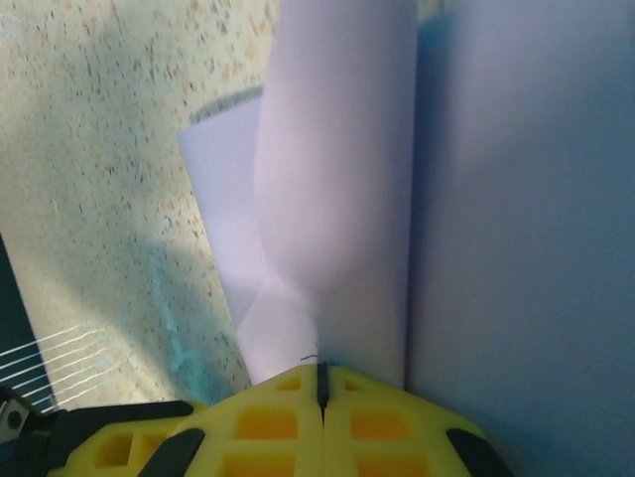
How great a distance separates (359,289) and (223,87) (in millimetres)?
59

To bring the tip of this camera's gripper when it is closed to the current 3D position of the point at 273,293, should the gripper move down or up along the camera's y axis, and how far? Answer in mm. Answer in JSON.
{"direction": "up", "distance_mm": 21}

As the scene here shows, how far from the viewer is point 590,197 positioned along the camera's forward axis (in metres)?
0.049

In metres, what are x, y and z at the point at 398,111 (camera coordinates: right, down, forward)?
(0.013, -0.022, 0.065)

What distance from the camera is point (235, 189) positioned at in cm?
10.3

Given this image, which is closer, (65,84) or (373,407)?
(373,407)

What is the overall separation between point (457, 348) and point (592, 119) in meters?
0.041

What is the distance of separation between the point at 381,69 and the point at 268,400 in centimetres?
6.2

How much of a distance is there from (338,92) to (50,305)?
413mm

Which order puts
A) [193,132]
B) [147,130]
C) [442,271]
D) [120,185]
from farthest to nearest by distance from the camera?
[120,185]
[147,130]
[193,132]
[442,271]

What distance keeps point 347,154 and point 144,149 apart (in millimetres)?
93

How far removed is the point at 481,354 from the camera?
6.6 cm

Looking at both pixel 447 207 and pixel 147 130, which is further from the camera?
pixel 147 130

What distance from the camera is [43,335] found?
0.470 m

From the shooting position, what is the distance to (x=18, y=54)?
0.708 feet

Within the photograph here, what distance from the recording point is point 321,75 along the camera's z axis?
0.232 feet

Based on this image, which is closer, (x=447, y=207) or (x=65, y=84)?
(x=447, y=207)

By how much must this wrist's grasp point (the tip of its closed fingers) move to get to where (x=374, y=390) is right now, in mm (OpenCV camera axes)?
(9, -6, -17)

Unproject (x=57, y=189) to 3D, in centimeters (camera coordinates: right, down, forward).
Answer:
(-16.1, -3.3, 23.7)

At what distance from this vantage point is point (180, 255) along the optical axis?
137mm

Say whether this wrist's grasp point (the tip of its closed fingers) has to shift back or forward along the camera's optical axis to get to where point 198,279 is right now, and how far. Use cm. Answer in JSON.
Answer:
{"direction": "forward", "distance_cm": 3.9}

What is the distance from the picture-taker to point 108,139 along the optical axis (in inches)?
6.15

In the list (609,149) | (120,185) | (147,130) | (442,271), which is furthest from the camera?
(120,185)

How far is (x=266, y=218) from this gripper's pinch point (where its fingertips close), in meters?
0.043

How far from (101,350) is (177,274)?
168 mm

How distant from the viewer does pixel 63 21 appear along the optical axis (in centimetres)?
15.7

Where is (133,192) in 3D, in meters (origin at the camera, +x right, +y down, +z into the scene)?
(-0.073, -0.020, 0.153)
